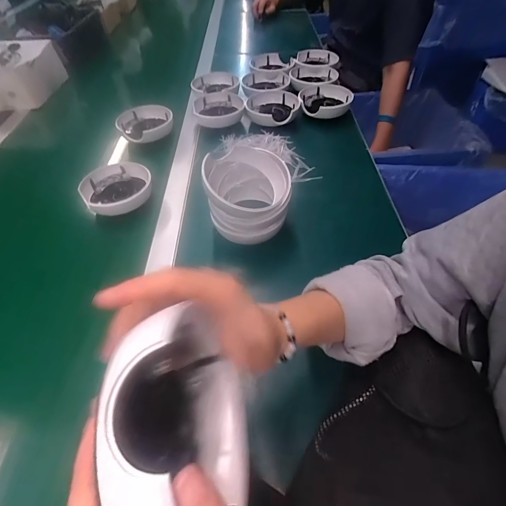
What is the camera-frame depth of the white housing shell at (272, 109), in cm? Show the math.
Edges: (245, 108), (300, 104)
Physical size parallel to the image plane ≈ 12.4 cm
Apparent size = sqrt((300 - 245)^2 + (108 - 104)^2) = 55 px
Focal length ≈ 320 px
Distance from the camera = focal length * physical size / apparent size = 320 * 12.4 / 55 = 72.1 cm
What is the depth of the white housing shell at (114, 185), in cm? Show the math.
Edges: (77, 188), (151, 188)
Physical size parallel to the image plane ≈ 12.9 cm
Apparent size = 151 - 77 = 74 px
Distance from the camera = focal length * physical size / apparent size = 320 * 12.9 / 74 = 55.8 cm
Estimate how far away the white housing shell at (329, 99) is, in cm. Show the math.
Edges: (299, 101), (354, 96)
Physical size parallel to the image plane ≈ 12.3 cm
Apparent size = sqrt((354 - 299)^2 + (101 - 96)^2) = 55 px
Distance from the camera = focal length * physical size / apparent size = 320 * 12.3 / 55 = 71.6 cm
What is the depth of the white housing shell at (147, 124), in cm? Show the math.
Edges: (115, 126), (173, 115)
Physical size parallel to the image plane ≈ 12.6 cm
Apparent size = sqrt((173 - 115)^2 + (126 - 115)^2) = 59 px
Distance from the camera = focal length * physical size / apparent size = 320 * 12.6 / 59 = 68.3 cm
